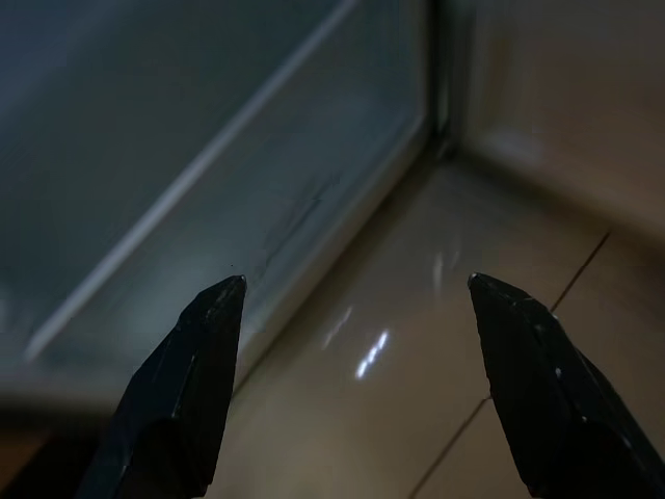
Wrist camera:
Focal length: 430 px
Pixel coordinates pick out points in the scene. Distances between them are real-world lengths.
The straight-line distance between the spot at (244, 120) and the spot at (70, 322) is 18.6 cm.
Along the camera's viewing axis, the spot at (529, 357) is 7.6 cm out.
Seen from the camera, the spot at (244, 120) lies at a depth of 30.9 cm.
Of the two, the spot at (307, 63) and the spot at (218, 357), the farther is the spot at (307, 63).
Measured from the camera, the spot at (561, 376) is 7.0 cm away.
Looking through the camera, the spot at (70, 322) is about 28.8 cm away.
